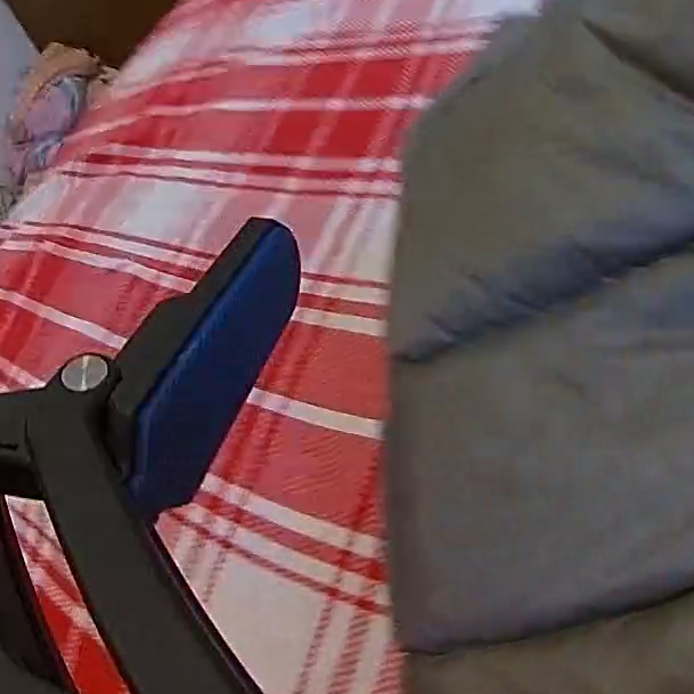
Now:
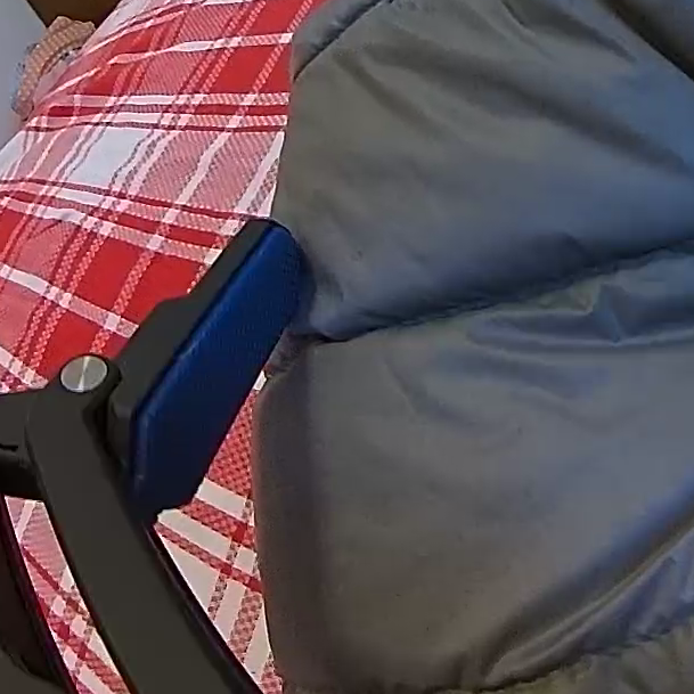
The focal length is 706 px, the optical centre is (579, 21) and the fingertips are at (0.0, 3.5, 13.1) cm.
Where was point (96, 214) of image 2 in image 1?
[154, 266]
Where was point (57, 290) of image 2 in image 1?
[117, 337]
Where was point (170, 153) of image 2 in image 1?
[230, 211]
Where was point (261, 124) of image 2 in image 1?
[325, 188]
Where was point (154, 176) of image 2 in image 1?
[214, 232]
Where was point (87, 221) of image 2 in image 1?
[144, 272]
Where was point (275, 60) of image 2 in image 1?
[330, 126]
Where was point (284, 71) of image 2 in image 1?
[350, 141]
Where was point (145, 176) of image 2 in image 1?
[205, 231]
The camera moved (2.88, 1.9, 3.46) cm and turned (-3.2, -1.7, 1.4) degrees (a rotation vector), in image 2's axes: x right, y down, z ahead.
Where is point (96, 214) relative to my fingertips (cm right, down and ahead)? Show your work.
Same point in image 1: (154, 266)
Lens distortion: too large to triangulate
Depth by eye ≈ 26.2 cm
Right of the camera ≈ -22.5 cm
Down from the camera ≈ 8.9 cm
From the fingertips = (right, down, depth) - fingertips = (-22.5, 8.9, 26.2) - (0.0, 3.5, 13.1) = (-22.5, 5.4, 13.1) cm
Between the fingers? no
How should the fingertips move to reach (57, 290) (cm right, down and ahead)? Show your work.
Same point in image 1: (117, 337)
Lens distortion: too large to triangulate
Depth by eye ≈ 22.9 cm
Right of the camera ≈ -22.9 cm
Down from the camera ≈ 11.7 cm
From the fingertips = (right, down, depth) - fingertips = (-22.9, 11.7, 22.9) - (0.0, 3.5, 13.1) = (-22.9, 8.2, 9.8) cm
Between the fingers? no
